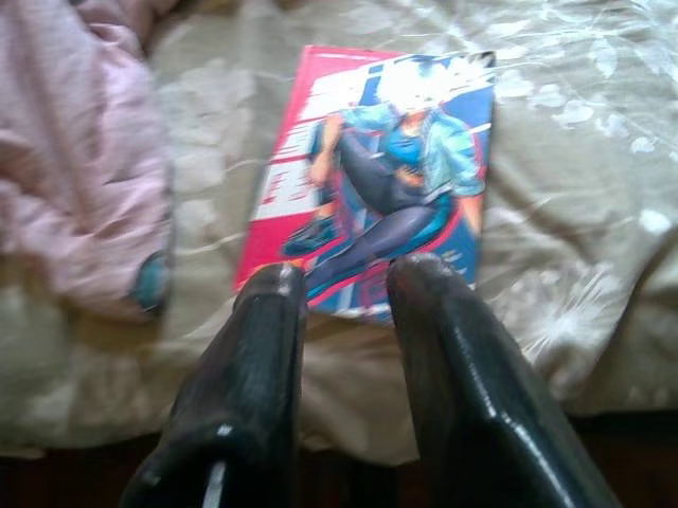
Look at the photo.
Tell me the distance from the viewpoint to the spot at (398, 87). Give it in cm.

31.0

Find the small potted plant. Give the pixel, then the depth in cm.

Not in view

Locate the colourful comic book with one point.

(382, 180)

